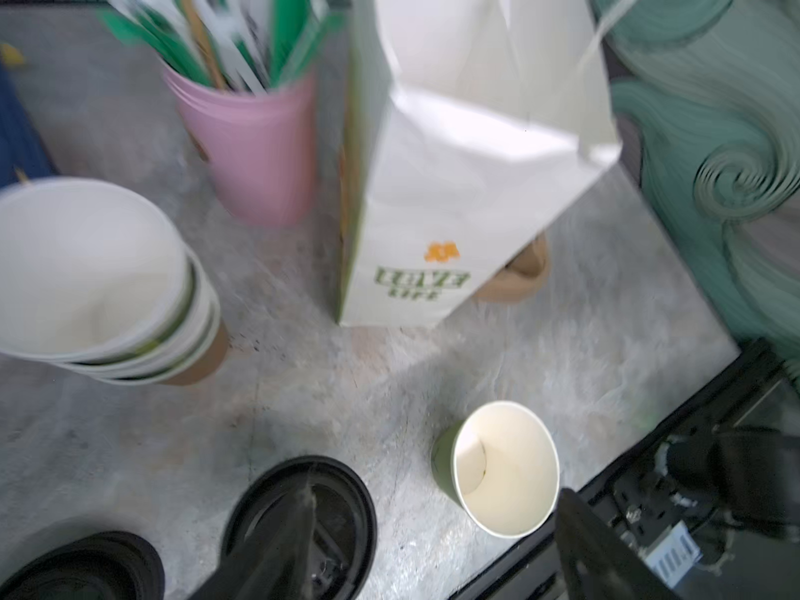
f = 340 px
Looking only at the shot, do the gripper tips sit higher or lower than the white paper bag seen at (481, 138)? lower
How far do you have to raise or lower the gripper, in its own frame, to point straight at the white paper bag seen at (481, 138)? up by 84mm
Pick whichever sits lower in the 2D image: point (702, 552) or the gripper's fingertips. point (702, 552)
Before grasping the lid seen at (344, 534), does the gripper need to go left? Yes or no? yes
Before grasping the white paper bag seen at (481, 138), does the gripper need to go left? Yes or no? no
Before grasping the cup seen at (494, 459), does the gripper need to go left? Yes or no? no
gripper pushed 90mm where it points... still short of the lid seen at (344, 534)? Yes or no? no
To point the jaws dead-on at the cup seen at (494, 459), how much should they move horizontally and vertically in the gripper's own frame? right by 66mm, down by 193mm
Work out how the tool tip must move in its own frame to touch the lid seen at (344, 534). left by 50mm, down by 113mm, forward by 61mm
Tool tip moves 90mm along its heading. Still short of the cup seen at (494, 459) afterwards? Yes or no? yes
